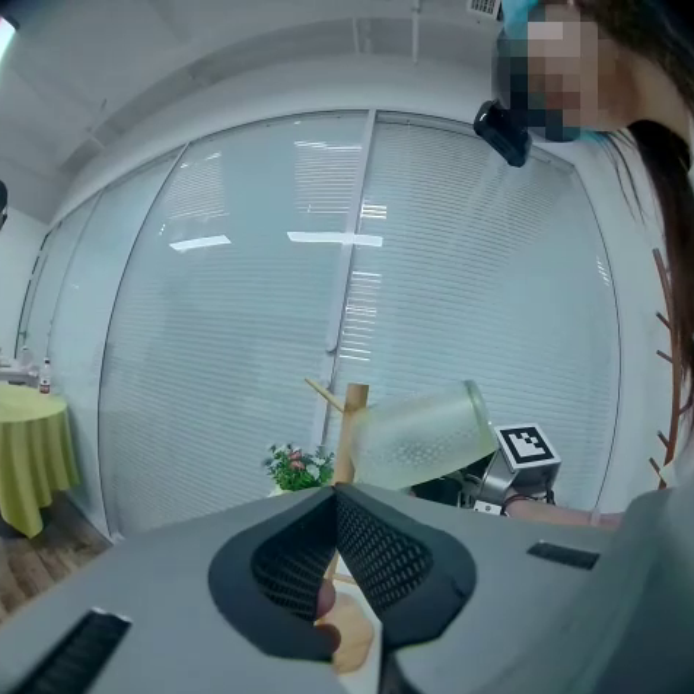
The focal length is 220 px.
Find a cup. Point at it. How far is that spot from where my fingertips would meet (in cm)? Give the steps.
Where the fingertips would meet: at (355, 473), depth ≈ 11.0 cm
Cup: at (420, 433), depth ≈ 13.7 cm
Forward = object depth - fingertip depth = 13.7 - 11.0 = 2.7 cm
Right of the fingertips ≈ 4.5 cm
Down from the fingertips ≈ -1.3 cm
Distance = √(forward² + right² + down²) = √(2.7² + 4.5² + (-1.3)²) = 5.4 cm
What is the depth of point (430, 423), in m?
0.14
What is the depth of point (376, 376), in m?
0.61
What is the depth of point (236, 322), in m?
0.66
